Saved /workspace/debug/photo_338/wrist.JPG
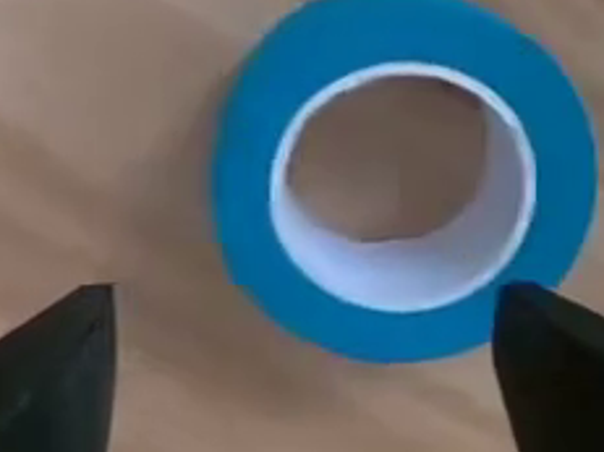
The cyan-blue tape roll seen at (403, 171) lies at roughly 6.3 inches from the camera.
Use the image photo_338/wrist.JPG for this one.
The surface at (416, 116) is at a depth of 6.2 inches.
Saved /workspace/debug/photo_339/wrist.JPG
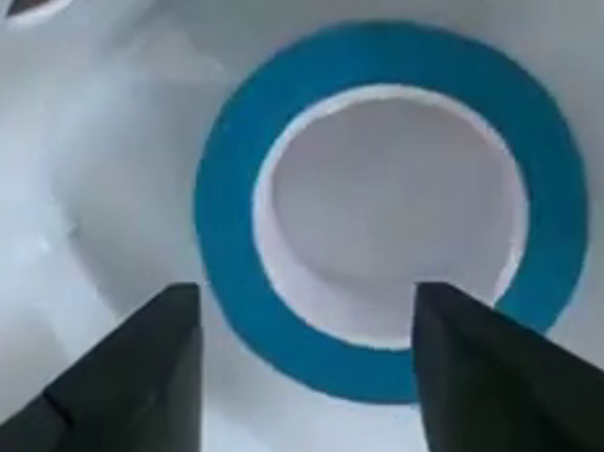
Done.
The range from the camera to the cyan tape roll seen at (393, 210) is 6.0 inches.
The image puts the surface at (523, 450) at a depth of 3.0 inches.
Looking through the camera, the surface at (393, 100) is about 5.8 inches away.
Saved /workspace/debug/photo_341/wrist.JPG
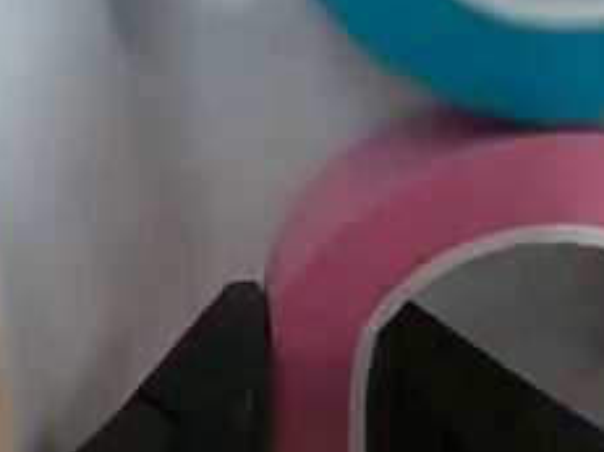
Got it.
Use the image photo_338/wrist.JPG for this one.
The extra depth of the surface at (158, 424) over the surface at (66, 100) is 1.0 inches.
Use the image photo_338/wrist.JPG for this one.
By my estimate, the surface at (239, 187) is 5.3 inches from the camera.
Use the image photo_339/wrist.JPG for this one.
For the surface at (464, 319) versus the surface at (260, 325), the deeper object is the surface at (260, 325).
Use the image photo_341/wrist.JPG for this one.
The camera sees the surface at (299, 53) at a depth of 4.3 inches.
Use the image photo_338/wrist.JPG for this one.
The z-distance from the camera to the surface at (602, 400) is 3.3 inches.
